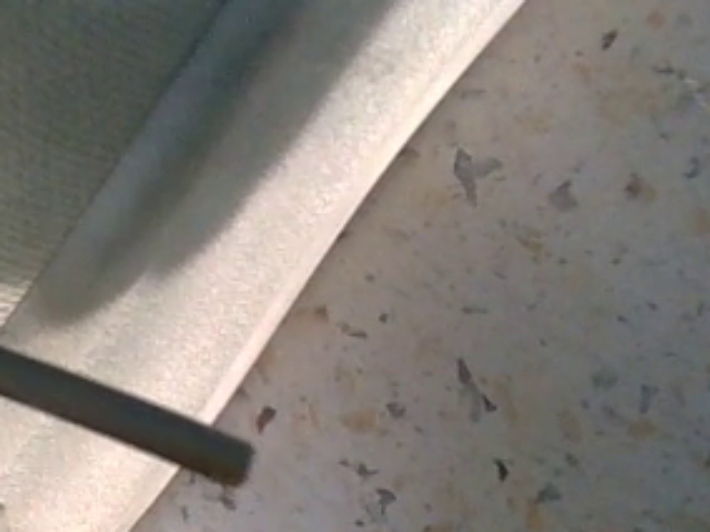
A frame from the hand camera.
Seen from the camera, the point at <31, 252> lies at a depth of 0.083 m.
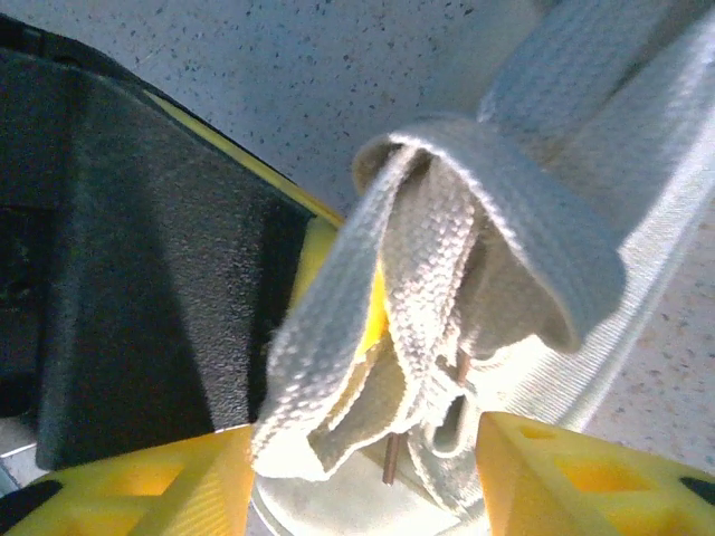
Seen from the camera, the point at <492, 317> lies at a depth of 0.095 m.
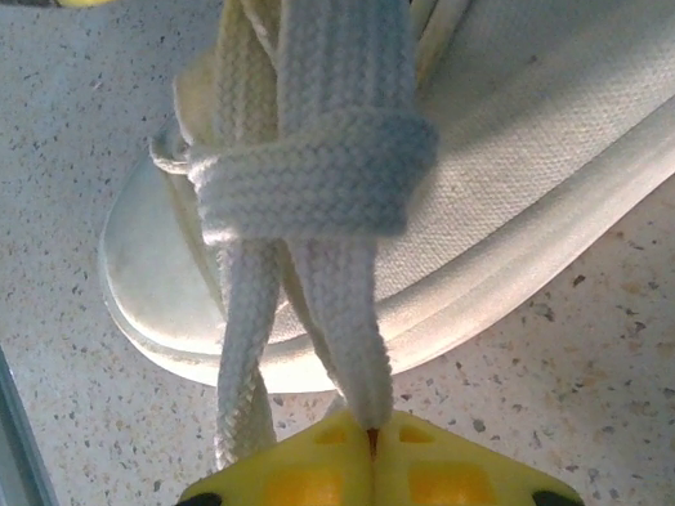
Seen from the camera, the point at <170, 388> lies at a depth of 0.204 m.
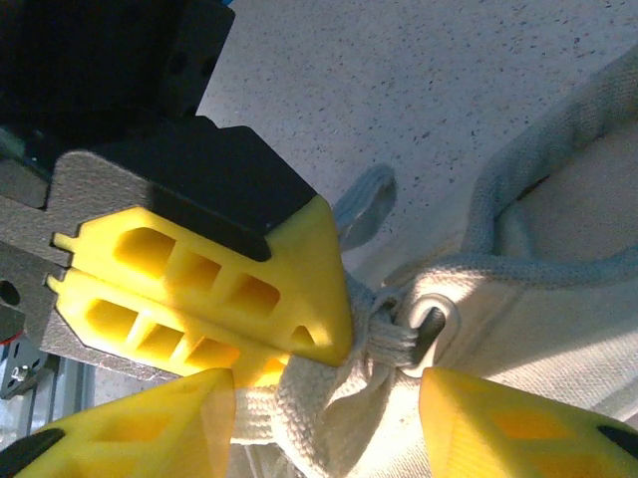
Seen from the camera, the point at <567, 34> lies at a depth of 0.203 m.
